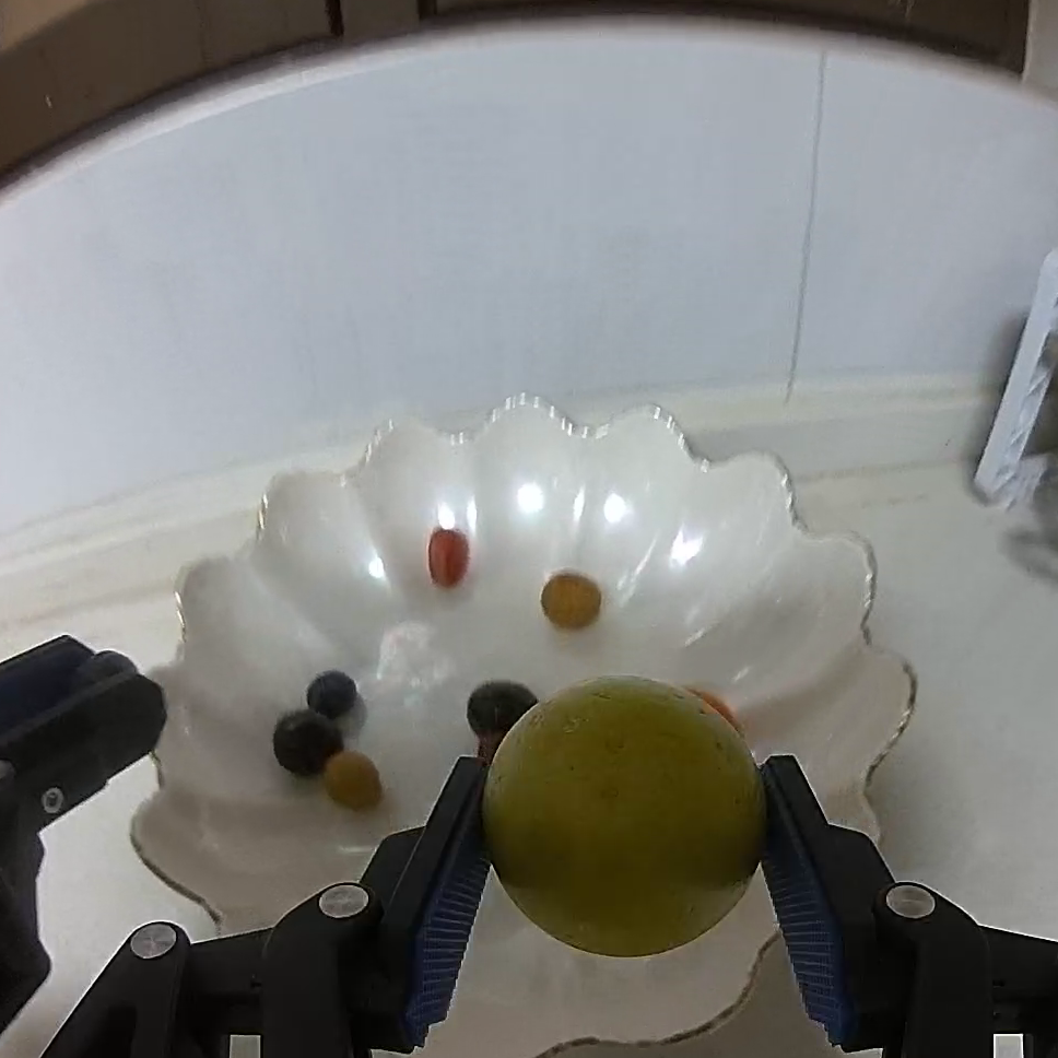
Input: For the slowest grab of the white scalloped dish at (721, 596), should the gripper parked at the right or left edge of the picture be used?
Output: left
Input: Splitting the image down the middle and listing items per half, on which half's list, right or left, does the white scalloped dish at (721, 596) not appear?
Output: left
